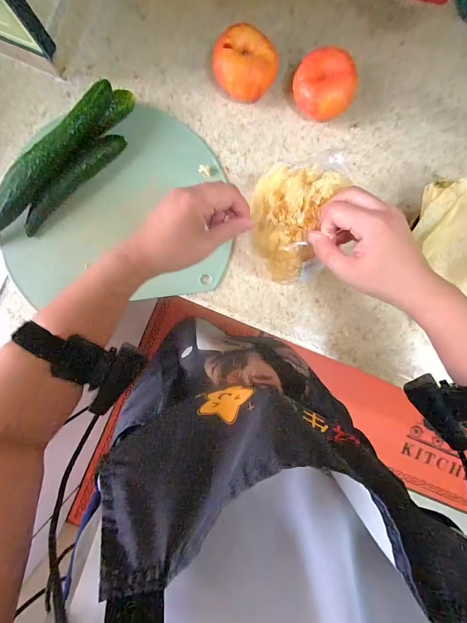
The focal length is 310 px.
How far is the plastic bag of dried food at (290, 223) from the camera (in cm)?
34.1
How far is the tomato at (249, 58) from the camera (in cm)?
44.3
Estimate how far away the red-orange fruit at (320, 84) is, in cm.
44.6
